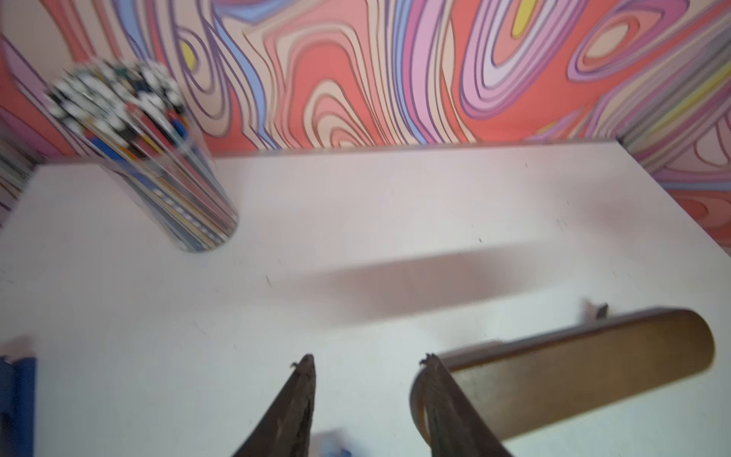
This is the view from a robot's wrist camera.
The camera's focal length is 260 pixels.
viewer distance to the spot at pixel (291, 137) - 45.8 cm
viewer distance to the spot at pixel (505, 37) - 41.0 cm
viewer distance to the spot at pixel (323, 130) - 46.3 cm
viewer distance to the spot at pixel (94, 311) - 28.0 cm
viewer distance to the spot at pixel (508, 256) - 39.8 cm
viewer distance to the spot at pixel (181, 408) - 24.9 cm
